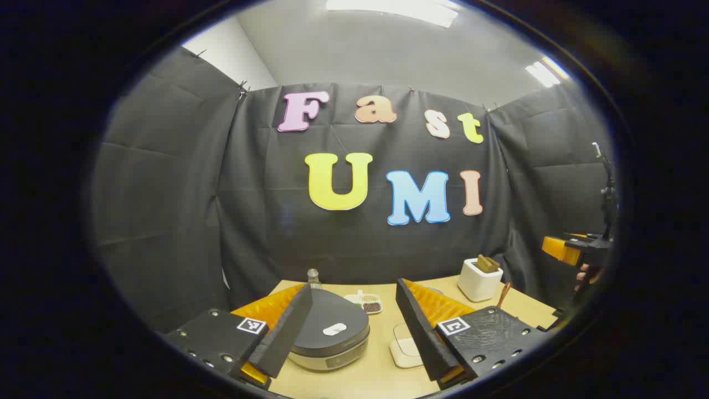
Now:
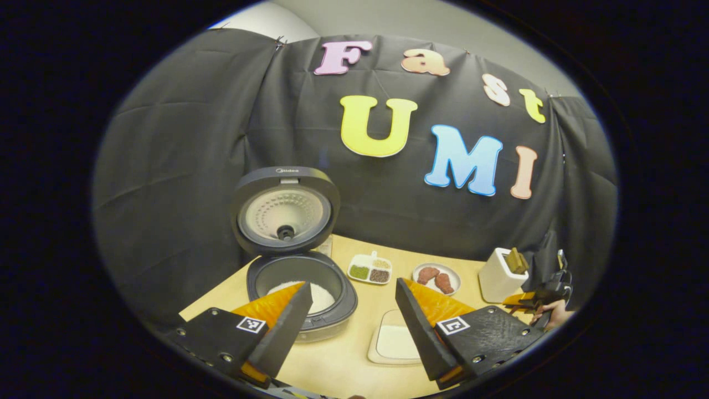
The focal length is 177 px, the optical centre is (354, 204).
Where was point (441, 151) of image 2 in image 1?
[397, 195]
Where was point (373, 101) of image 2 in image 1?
[334, 157]
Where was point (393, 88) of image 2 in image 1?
[350, 142]
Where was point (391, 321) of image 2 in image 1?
[401, 334]
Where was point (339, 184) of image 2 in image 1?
[313, 239]
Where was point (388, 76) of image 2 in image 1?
[344, 130]
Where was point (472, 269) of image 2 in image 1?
[450, 282]
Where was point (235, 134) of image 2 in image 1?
[208, 193]
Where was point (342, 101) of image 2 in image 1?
[306, 159]
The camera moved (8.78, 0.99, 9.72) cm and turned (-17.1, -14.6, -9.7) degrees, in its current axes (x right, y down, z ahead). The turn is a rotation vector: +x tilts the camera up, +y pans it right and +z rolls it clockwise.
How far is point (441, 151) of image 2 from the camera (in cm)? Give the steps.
Same point in image 1: (397, 195)
Lens distortion: too large to triangulate
Depth ≈ 70.0 cm
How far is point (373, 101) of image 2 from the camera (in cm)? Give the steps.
Same point in image 1: (334, 157)
Lens distortion: too large to triangulate
Depth ≈ 69.2 cm
